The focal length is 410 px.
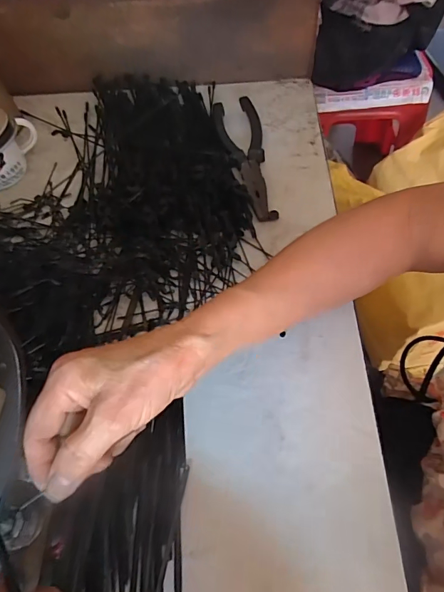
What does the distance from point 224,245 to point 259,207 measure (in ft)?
0.181

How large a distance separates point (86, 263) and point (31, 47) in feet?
0.992

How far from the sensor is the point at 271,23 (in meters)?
0.455

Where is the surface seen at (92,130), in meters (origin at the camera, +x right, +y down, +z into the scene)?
(-0.160, -0.208, 0.495)

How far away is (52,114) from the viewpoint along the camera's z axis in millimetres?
505

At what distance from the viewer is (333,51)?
0.810 metres

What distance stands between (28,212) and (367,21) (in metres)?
0.738

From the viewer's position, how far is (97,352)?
0.828 ft

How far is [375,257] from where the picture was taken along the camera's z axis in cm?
29.1

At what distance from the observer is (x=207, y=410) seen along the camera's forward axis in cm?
31.9

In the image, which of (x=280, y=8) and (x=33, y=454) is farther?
(x=280, y=8)

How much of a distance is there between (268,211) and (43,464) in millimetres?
278

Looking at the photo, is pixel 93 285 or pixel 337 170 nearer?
pixel 93 285

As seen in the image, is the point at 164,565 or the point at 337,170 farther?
the point at 337,170

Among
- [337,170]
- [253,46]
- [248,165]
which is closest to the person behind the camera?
[248,165]

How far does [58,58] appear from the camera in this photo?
1.614 ft

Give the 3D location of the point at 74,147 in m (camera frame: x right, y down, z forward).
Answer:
(-0.172, -0.175, 0.470)

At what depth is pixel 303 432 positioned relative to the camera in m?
0.313

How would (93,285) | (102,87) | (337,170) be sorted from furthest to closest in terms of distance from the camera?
1. (337,170)
2. (102,87)
3. (93,285)

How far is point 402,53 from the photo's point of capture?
80.6cm

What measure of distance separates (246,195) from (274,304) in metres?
0.169

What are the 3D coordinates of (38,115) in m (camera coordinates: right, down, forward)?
(-0.233, -0.232, 0.510)

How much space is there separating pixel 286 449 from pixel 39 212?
0.336 metres
